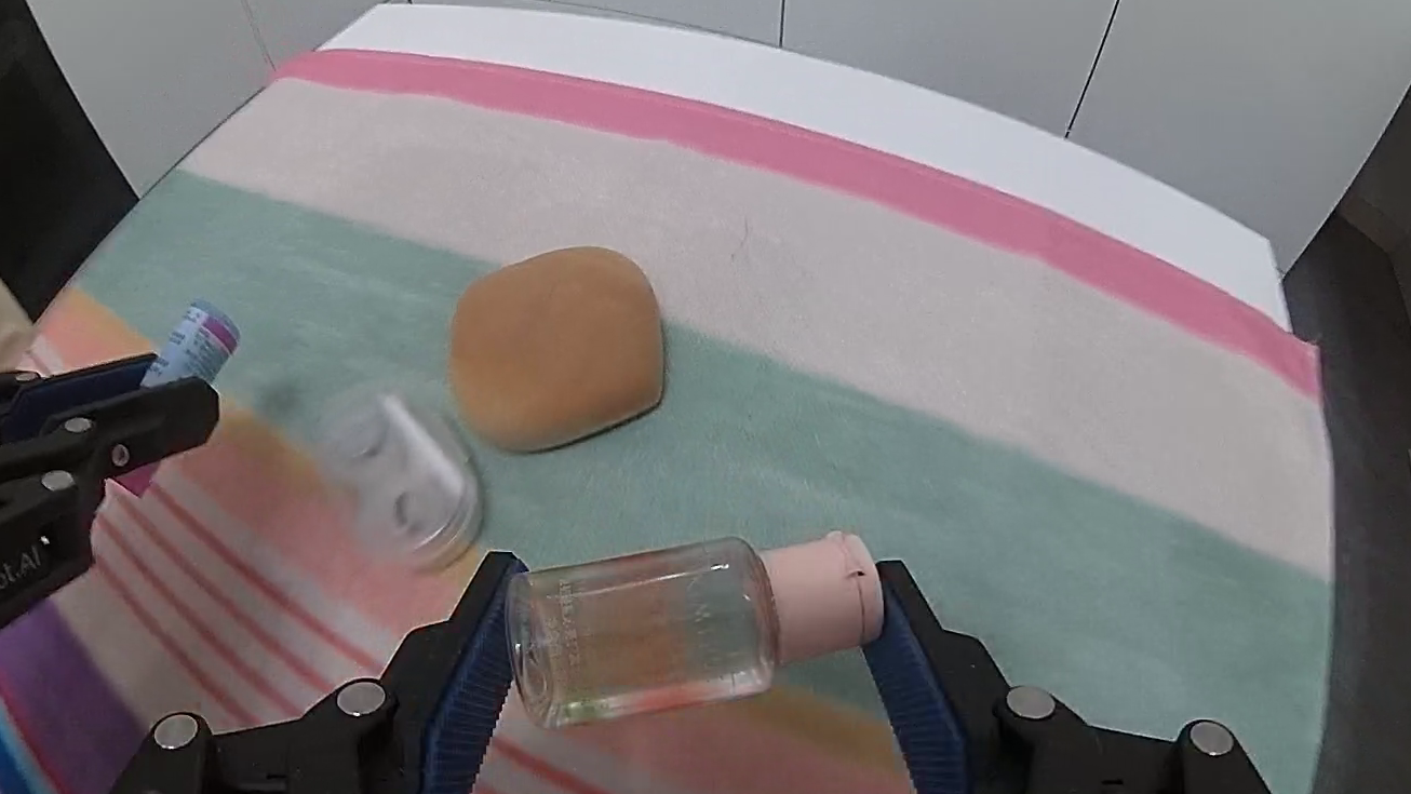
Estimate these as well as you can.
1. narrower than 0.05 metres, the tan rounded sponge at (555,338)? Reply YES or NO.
NO
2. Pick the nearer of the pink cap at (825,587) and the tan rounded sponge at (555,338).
Going with the pink cap.
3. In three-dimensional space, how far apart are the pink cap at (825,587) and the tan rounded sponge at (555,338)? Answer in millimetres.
My estimate is 106 millimetres.
